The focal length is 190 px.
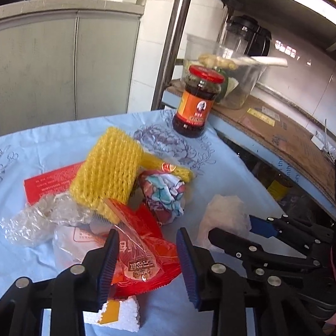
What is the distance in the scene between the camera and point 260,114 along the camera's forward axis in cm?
52.0

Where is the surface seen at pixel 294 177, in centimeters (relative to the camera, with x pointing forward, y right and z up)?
(39.0, 30.8, -1.4)

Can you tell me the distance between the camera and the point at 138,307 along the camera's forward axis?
131 mm

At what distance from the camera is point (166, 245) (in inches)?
5.25

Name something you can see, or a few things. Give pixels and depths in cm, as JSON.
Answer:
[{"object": "chili sauce jar", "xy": [196, 103], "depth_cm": 32.4}, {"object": "red plastic wrapper", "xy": [140, 254], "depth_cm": 12.3}, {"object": "crumpled printed wrapper", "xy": [164, 192], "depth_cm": 20.3}, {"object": "metal shelf rack", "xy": [174, 38], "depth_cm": 39.9}, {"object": "flat red packet", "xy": [48, 183], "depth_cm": 18.9}]

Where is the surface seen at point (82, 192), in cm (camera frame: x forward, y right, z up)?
(13.7, -6.6, -1.8)

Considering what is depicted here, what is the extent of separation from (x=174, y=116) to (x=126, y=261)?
30.4cm

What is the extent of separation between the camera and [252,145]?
0.42m

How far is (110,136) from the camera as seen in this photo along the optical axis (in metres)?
0.17

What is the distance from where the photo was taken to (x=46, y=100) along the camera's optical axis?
2.081 ft

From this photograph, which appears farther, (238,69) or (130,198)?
(238,69)

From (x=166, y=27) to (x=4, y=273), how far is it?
1.03 m

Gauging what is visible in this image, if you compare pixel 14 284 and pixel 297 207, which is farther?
pixel 297 207

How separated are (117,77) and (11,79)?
0.56 meters

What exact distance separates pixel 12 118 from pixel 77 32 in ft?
1.41

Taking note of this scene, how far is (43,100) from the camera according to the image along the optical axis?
0.62 meters

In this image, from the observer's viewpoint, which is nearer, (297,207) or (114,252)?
(114,252)

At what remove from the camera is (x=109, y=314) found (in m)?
0.12
